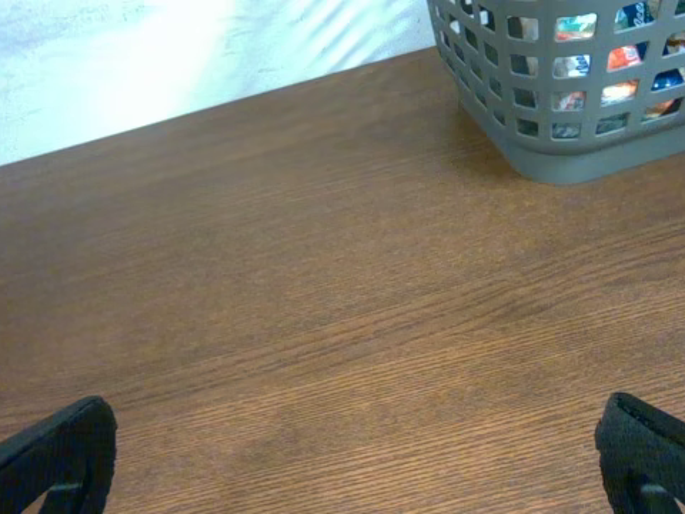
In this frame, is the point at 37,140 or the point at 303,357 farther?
the point at 37,140

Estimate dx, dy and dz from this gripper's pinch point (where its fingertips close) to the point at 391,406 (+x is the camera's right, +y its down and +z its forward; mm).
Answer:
(21, 45, 150)

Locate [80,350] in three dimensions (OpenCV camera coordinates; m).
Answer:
(-0.182, 0.065, 0.334)

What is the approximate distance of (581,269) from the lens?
27.6 centimetres

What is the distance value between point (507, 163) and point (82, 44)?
0.48m

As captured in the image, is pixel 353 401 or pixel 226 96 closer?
pixel 353 401

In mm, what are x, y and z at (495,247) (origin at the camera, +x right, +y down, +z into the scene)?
(104, -6, 307)

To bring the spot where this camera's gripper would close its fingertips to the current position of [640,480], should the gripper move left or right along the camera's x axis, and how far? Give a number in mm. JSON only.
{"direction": "right", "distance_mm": 50}

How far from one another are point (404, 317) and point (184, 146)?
36.0cm

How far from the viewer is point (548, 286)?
0.27 m

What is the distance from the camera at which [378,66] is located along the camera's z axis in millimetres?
563

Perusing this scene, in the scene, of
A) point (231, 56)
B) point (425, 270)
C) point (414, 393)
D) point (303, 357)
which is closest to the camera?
point (414, 393)

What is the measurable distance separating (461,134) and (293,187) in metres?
0.16

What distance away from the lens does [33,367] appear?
334mm

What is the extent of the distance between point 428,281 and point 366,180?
0.13 meters

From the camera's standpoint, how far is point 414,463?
0.726 feet

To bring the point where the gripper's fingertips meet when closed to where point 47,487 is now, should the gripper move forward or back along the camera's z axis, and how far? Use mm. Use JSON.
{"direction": "back", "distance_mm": 24}

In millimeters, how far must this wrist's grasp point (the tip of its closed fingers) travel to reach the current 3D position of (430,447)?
148

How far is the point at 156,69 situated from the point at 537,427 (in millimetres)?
551

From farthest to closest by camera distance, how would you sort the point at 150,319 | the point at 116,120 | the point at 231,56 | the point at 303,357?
1. the point at 116,120
2. the point at 231,56
3. the point at 150,319
4. the point at 303,357

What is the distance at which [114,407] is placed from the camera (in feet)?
0.96

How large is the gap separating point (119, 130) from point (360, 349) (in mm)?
486

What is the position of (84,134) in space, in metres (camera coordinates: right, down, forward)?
(-0.321, -0.153, 0.599)

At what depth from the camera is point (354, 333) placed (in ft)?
0.94

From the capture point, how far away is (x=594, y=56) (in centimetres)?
24.9

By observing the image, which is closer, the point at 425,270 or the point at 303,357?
the point at 303,357

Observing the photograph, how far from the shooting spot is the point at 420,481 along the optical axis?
21.5 cm
